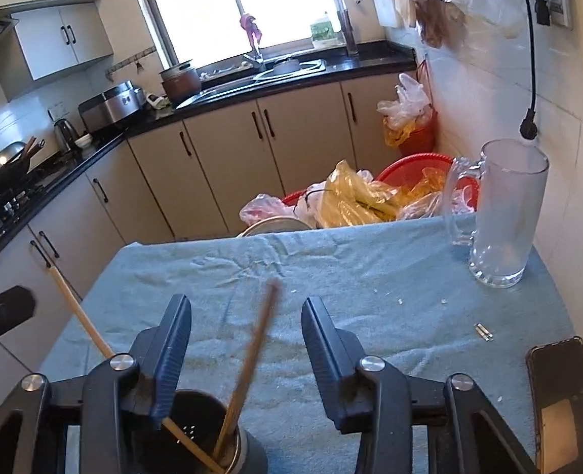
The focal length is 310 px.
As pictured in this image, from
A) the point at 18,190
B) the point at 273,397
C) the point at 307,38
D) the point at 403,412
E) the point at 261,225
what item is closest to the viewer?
the point at 403,412

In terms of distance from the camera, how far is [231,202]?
5.130 ft

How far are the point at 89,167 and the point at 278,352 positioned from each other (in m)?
1.246

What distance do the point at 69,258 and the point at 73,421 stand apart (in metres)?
1.226

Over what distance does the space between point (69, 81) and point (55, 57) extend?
1.449 feet

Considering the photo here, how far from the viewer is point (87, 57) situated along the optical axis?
1.310 metres

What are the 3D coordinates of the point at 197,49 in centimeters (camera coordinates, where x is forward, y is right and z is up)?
(163.9, -55.5, 118.1)

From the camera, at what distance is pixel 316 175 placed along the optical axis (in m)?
1.417

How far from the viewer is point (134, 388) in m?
0.067

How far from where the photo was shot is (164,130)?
1329 millimetres

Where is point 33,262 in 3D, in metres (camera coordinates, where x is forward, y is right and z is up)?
(0.809, -0.890, -0.105)

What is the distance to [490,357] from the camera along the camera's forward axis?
0.812ft

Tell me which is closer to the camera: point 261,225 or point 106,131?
point 261,225

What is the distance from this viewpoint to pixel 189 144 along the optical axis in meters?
1.368

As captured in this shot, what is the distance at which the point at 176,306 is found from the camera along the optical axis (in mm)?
104

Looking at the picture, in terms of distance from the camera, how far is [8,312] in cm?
10.0

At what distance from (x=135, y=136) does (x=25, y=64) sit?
0.730 meters

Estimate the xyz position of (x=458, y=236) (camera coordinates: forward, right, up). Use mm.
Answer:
(336, 202, -2)

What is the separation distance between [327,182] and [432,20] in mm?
559

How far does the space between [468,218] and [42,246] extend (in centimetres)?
123.3

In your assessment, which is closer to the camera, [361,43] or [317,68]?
[317,68]

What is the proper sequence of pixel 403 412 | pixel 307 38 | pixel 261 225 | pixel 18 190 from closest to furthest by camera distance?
pixel 403 412 < pixel 261 225 < pixel 18 190 < pixel 307 38
